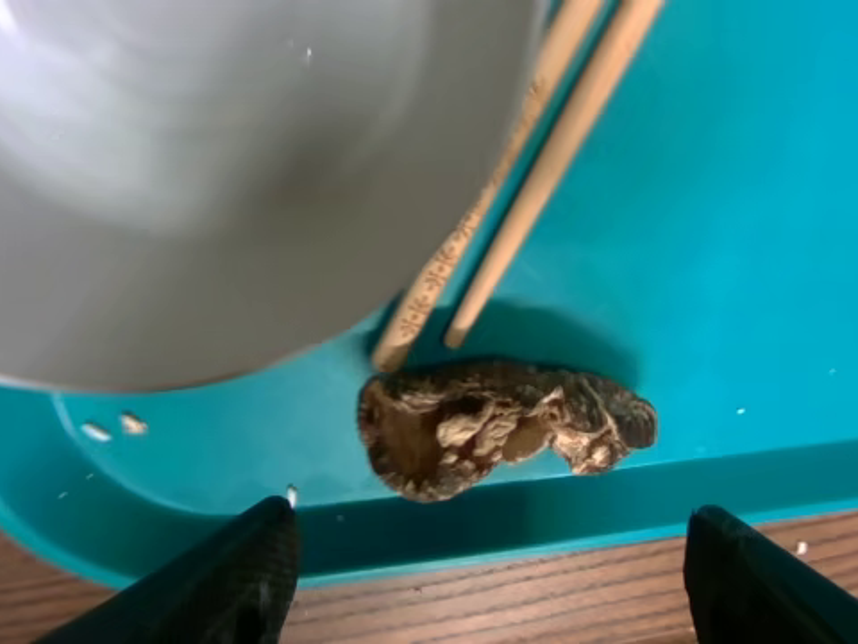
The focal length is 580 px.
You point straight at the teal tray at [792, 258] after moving 7.8 cm to the right and 2.2 cm up.
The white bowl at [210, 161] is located 9.1 cm from the end effector's fingertips.
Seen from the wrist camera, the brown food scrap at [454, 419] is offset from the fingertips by 0.8 cm to the left.
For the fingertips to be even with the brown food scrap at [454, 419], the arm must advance 3.4 cm.
